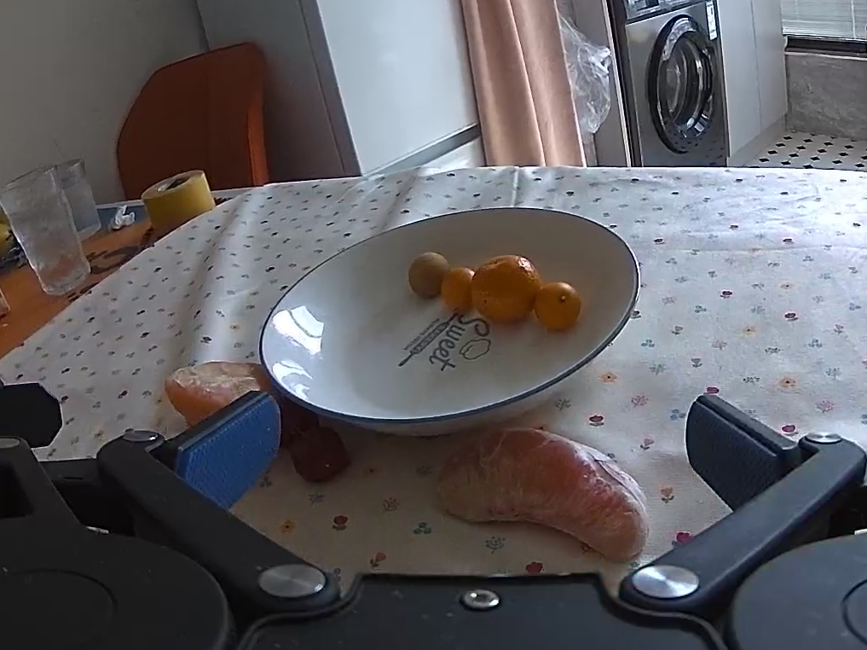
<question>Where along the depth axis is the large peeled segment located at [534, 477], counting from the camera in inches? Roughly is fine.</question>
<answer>9 inches</answer>
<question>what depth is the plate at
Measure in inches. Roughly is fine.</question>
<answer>14 inches</answer>
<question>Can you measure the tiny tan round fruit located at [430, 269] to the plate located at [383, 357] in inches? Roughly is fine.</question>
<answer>3 inches</answer>
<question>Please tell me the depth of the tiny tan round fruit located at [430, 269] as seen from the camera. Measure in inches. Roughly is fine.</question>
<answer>16 inches</answer>
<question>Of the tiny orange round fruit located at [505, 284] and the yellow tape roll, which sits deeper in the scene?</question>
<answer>The yellow tape roll</answer>
